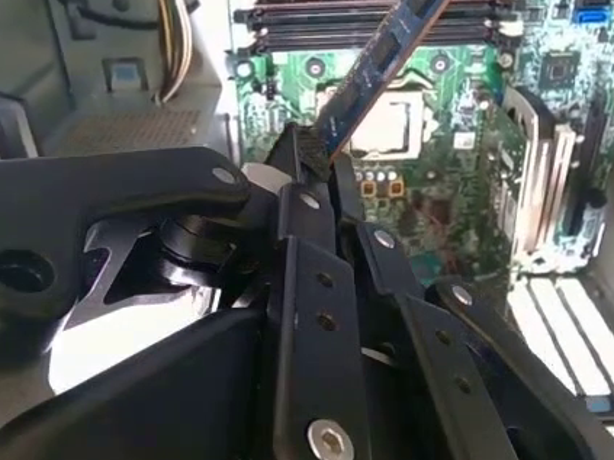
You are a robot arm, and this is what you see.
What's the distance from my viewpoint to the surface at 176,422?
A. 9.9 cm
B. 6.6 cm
B
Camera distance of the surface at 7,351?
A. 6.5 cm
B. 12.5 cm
A
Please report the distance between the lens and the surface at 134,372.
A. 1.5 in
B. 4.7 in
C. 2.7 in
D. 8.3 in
C
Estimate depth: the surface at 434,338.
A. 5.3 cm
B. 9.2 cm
B
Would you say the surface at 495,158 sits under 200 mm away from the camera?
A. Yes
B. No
B
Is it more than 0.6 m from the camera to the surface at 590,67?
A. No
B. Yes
A
